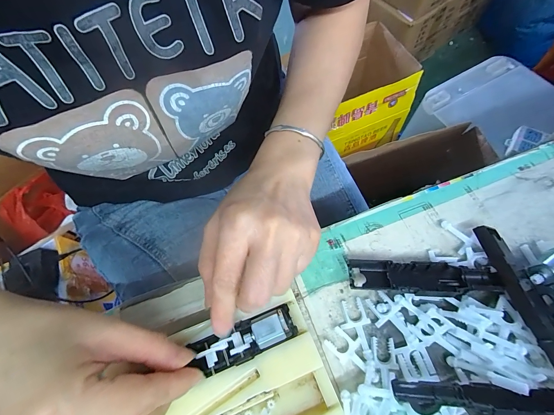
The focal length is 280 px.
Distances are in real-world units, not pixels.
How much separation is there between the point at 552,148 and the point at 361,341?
0.247 metres

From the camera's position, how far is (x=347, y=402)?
0.183 metres

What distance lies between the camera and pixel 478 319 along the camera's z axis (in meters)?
0.193

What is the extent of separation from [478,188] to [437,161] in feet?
1.833

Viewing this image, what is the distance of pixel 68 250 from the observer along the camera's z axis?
57.1 centimetres

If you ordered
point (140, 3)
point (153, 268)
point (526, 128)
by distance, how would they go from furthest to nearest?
point (526, 128), point (153, 268), point (140, 3)

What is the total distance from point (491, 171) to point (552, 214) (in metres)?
0.055

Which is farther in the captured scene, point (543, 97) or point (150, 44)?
point (543, 97)

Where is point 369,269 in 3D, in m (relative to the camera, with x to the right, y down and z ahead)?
(0.070, 0.047, 0.215)

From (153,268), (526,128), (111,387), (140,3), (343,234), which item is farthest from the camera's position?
(526,128)

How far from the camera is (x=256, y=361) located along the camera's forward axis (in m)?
0.189

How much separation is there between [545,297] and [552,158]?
136 millimetres

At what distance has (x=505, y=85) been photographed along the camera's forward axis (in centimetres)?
79.5

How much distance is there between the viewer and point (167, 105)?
0.204m

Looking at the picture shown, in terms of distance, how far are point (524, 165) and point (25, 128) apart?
0.378m

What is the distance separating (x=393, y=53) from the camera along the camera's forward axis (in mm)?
733

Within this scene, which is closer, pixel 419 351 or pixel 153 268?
pixel 419 351

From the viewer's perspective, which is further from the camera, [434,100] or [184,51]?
[434,100]

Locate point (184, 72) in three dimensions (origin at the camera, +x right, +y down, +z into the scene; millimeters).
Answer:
(-63, -91, 193)

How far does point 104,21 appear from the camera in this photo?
0.505 ft

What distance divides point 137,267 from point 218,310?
0.162 meters

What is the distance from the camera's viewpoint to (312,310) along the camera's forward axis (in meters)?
0.217

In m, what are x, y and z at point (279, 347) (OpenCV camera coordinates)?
(0.001, 0.095, 0.191)
